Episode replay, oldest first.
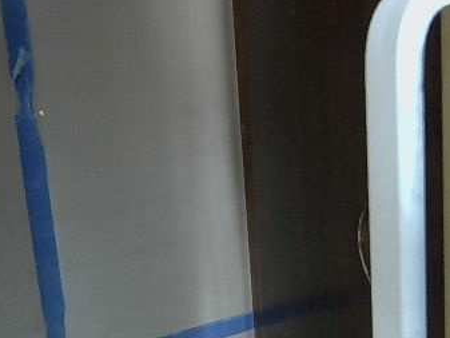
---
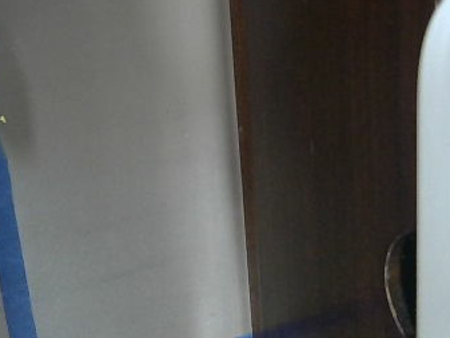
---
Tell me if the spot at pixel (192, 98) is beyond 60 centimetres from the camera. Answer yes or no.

No

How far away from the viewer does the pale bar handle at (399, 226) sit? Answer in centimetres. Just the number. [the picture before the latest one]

15.1

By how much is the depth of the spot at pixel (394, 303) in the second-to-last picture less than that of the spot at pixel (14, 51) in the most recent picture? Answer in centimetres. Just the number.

6.1

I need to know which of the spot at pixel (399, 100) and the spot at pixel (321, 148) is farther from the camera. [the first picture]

spot at pixel (321, 148)

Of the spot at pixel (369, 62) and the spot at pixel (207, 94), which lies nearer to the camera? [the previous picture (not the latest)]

spot at pixel (369, 62)

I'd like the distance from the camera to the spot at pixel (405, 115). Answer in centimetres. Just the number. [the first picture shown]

14.5

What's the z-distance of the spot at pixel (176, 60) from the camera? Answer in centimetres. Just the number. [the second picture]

24.6

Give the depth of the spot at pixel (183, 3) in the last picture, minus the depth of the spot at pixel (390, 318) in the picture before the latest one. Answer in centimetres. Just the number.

8.3

